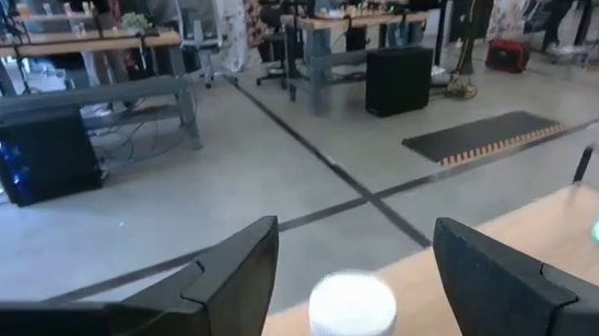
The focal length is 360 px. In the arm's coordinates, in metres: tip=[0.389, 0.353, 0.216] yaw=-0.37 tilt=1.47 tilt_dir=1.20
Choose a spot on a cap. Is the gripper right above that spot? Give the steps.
Cap: pixel (352, 297)
Spot straight below the gripper: (362, 269)
Error right in the picture ~ -0.003 m
Error up in the picture ~ -0.011 m
Picture right, in the arm's axes = (cos(yaw), sin(yaw)) = (cos(-0.37), sin(-0.37)) = (0.932, -0.362)
Picture up, in the arm's axes = (-sin(yaw), cos(yaw)) = (0.362, 0.932)
Move = error right * picture right + error up * picture up = -0.003 * (0.932, -0.362) + (-0.011) * (0.362, 0.932) = (-0.007, -0.009) m
Goal = tip + move = (0.389, 0.353) + (-0.007, -0.009) = (0.382, 0.344) m
Distance to move = sqrt((-0.007)**2 + (-0.009)**2) = 0.011 m
Lined up (within 0.02 m)? 0.011 < 0.02, so yes
